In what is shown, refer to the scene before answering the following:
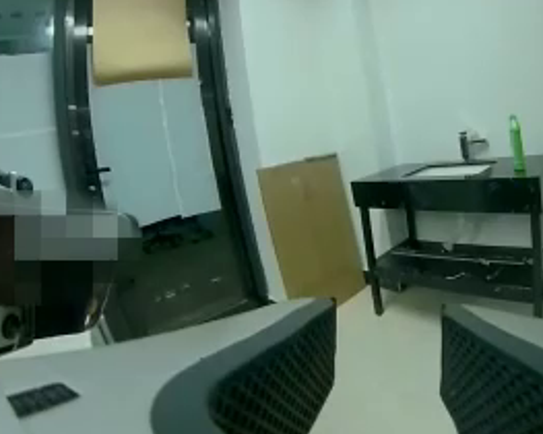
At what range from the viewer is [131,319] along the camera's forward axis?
6.028 feet

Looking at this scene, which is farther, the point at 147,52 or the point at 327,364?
the point at 147,52

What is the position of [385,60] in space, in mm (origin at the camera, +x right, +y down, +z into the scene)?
(663, -976, 1710)

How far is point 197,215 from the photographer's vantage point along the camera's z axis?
1.98 m

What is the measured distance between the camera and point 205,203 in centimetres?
197.7

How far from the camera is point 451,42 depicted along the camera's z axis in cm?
130.1

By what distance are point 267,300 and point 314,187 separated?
833 millimetres

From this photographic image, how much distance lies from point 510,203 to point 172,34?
6.514 feet

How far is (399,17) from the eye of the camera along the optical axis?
1.52 meters

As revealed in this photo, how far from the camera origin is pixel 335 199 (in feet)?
6.64

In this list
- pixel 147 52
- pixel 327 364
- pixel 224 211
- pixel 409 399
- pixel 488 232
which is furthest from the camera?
pixel 224 211

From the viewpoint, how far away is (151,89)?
5.707 ft

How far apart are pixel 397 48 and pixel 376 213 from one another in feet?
3.46

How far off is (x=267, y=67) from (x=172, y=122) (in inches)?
24.74

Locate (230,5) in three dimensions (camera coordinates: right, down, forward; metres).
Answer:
(-0.325, -1.215, 1.674)

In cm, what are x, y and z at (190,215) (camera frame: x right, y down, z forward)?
(-46.9, -0.1, 194.1)

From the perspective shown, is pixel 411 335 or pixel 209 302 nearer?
pixel 411 335

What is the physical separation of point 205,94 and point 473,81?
1564mm

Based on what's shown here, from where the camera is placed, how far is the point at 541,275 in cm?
92.0

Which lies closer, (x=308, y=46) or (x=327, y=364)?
(x=327, y=364)

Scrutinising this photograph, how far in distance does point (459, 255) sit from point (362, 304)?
2.426 feet

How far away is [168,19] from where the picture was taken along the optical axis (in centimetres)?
171.1

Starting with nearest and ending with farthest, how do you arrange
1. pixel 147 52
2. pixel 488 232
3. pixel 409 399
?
pixel 409 399 → pixel 488 232 → pixel 147 52
